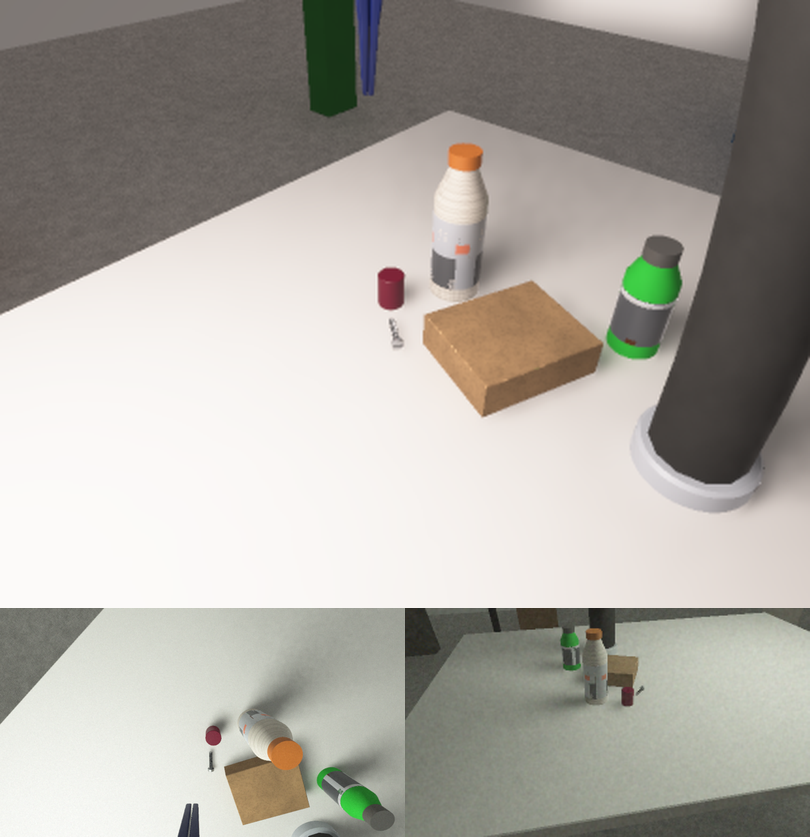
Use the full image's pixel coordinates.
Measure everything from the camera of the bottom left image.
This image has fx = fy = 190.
(1) How far must the jaws travel forward to reach the level of the bottle at pixel x=270, y=739 (cm)? Answer in JSON.
Solution: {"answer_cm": 7.7}
(2) Under 40 centimeters from my fingertips to the box at pixel x=265, y=789? Answer in JSON.
Solution: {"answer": true}
(3) how far should the hand go to the side and up or down to be in front of the bottle at pixel x=270, y=739
(in cm) Answer in JSON. Use signs: + is right and up.
Solution: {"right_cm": 7.8, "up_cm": 2.6}
(4) What is the lateral distance, with direction, from the gripper tips to the bolt at pixel x=210, y=762 (cm)? Answer in JSON. Positive means right.
Solution: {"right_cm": 2.0}
(5) L/R offset to the cylinder at pixel x=213, y=736 from the tips (cm)? Answer in JSON. Positive means right.
Solution: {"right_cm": 2.2}
(6) Along the direction of approach, how far does the cylinder at pixel x=213, y=736 lie ahead of the tips (cm)? Answer in JSON.
Solution: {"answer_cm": 17.3}
